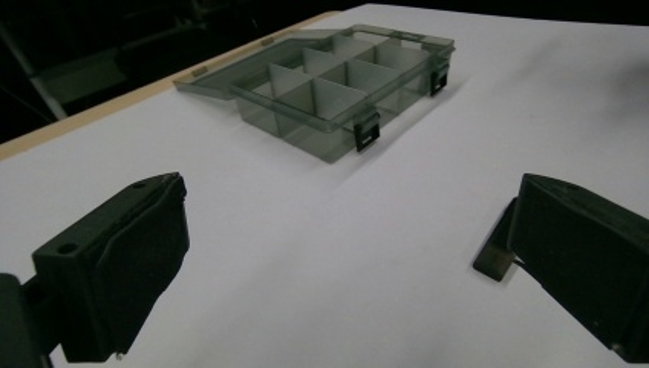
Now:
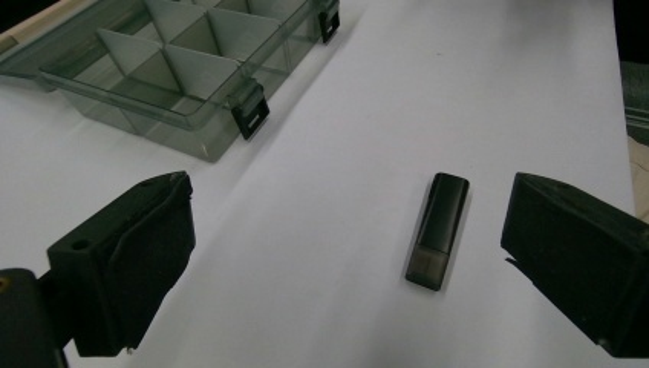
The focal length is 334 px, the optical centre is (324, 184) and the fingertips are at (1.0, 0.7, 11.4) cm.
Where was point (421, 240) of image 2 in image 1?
[491, 241]
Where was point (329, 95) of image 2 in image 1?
[429, 133]
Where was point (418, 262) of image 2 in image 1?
[486, 256]
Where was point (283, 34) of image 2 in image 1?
[401, 82]
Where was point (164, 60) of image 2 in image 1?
[310, 88]
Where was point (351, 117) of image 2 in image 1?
[445, 150]
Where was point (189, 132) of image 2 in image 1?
[324, 134]
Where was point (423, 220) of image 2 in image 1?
[496, 228]
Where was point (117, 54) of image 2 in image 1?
[275, 82]
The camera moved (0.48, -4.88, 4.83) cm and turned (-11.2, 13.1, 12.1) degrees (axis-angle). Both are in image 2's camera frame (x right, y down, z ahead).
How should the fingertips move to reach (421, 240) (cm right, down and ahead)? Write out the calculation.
Match in image 1: (491, 241)
Lens distortion: small
Corrected for the turn = (491, 241) rotated by (11.2, -13.1, -12.1) degrees = (405, 148)
Disparity in y = 148 - 240 = -92 px
Pixels from centre = 148 - 184 = -36 px
Depth = (focal length * move down - pixels from centre * move ahead) / disparity = (334 * (-4.88) - (-36) * 4.83) / (-92) = (-1629.92 - (-173.88)) / (-92) = -1456.04 / (-92) = 15.8 cm
Right of the camera = (x - centre x) * depth / focal length = (421 - 324) * 15.8 / 334 = 4.6 cm
Down from the camera = (y - centre y) * depth / focal length = (240 - 184) * 15.8 / 334 = 2.6 cm
Offset = (right, down, depth) - fingertips = (4.6, 2.6, 15.8) - (1.0, 0.7, 11.4) = (3.6, 1.9, 4.4) cm
Between the fingers? no
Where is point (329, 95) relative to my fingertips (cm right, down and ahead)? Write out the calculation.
Match in image 1: (429, 133)
Lens distortion: small
Corrected for the turn = (429, 133) rotated by (11.2, -13.1, -12.1) degrees = (333, 53)
Disparity in y = 53 - 95 = -42 px
Pixels from centre = 53 - 184 = -131 px
Depth = (focal length * move down - pixels from centre * move ahead) / disparity = (334 * (-4.88) - (-131) * 4.83) / (-42) = (-1629.92 - (-632.73)) / (-42) = -997.19 / (-42) = 23.7 cm
Right of the camera = (x - centre x) * depth / focal length = (329 - 324) * 23.7 / 334 = 0.4 cm
Down from the camera = (y - centre y) * depth / focal length = (95 - 184) * 23.7 / 334 = -6.3 cm
Offset = (right, down, depth) - fingertips = (0.4, -6.3, 23.7) - (1.0, 0.7, 11.4) = (-0.6, -7.0, 12.3) cm
Between the fingers? no
